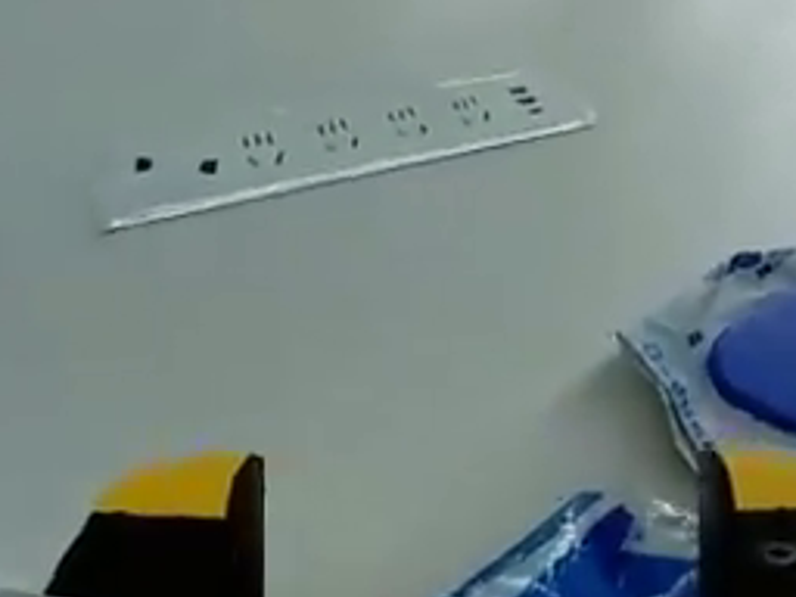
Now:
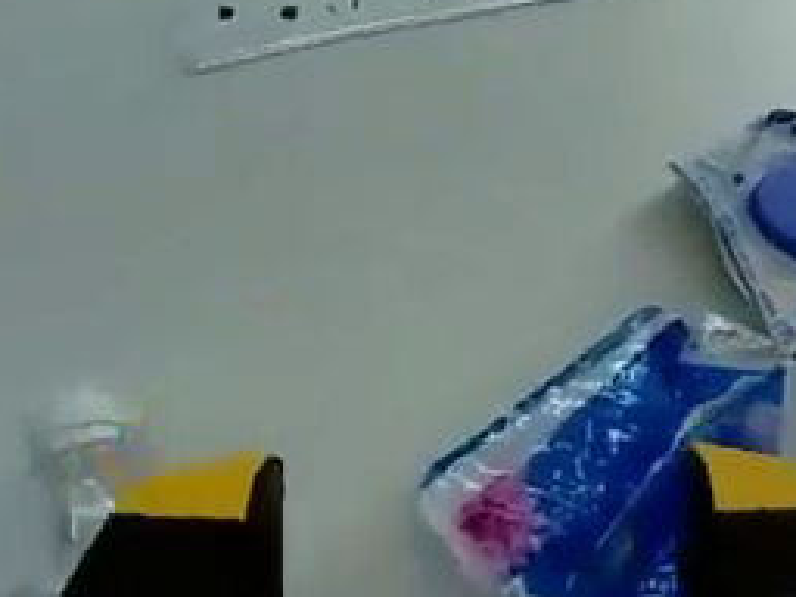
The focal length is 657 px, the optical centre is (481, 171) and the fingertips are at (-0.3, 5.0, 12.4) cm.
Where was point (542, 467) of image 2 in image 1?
out of view
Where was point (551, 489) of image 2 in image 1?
out of view
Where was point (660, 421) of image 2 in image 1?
out of view
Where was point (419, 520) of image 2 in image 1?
out of view
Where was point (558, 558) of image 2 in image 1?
out of view
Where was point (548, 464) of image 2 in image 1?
out of view
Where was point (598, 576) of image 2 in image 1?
out of view
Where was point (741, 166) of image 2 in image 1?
[699, 322]
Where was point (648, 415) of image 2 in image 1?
out of view
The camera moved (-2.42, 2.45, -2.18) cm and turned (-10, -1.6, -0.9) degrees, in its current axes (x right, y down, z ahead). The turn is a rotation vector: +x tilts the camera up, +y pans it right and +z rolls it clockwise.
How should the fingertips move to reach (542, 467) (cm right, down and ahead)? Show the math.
Match in image 1: out of view, so can't triangulate
Estimated depth ≈ 21.0 cm
Right of the camera ≈ 2.1 cm
Down from the camera ≈ 10.2 cm
From the fingertips = (right, down, depth) − fingertips = (2.1, 10.2, 21.0) − (-0.3, 5.0, 12.4) = (2.4, 5.2, 8.6) cm
Is that point where the fingertips would close? no
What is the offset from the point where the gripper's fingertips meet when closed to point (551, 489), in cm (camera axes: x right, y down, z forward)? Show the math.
Match in image 1: out of view, so can't triangulate
Estimated depth ≈ 20.4 cm
Right of the camera ≈ 2.4 cm
Down from the camera ≈ 10.8 cm
From the fingertips = (right, down, depth) − fingertips = (2.4, 10.8, 20.4) − (-0.3, 5.0, 12.4) = (2.7, 5.8, 8.0) cm
Is that point where the fingertips would close? no
